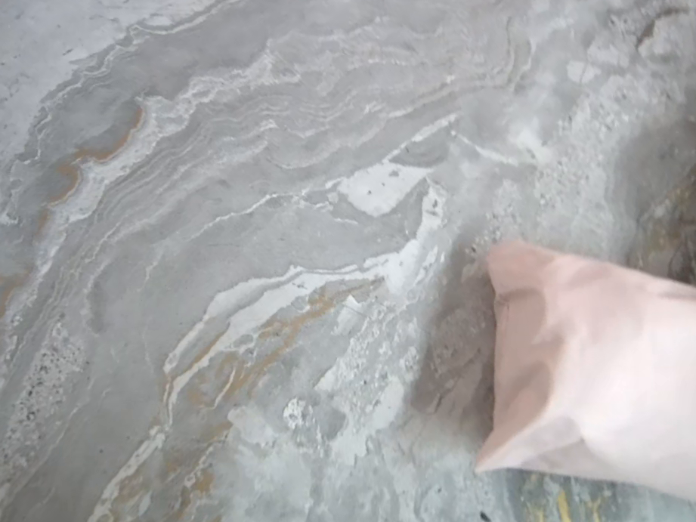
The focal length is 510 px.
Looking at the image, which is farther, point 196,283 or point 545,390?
point 196,283

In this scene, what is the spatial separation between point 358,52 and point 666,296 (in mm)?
151

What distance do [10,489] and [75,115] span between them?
0.414 ft

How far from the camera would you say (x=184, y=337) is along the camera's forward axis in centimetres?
18.1

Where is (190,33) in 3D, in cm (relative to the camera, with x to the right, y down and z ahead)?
(-6.5, -8.9, 21.9)

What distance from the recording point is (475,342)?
0.188 meters

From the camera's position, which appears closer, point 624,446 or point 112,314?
point 624,446

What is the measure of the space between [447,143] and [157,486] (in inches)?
6.33

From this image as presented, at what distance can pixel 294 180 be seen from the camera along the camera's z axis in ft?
0.663

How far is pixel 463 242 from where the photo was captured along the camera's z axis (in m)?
0.200

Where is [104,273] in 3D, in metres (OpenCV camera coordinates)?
(-0.086, 0.004, 0.185)

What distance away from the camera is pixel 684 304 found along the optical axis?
155 mm

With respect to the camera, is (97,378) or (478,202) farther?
(478,202)

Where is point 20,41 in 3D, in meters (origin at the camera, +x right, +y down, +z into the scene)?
(-0.129, -0.081, 0.211)

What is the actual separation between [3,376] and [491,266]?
0.171m

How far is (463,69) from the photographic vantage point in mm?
226

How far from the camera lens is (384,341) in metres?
0.186

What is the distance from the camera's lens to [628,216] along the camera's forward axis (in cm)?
21.0

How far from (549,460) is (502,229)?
0.085 meters

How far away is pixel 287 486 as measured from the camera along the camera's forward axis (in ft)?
0.552

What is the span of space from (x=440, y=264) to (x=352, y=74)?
0.086 meters

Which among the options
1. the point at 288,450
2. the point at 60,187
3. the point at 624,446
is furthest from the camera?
the point at 60,187

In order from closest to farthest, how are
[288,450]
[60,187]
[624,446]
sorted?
[624,446]
[288,450]
[60,187]
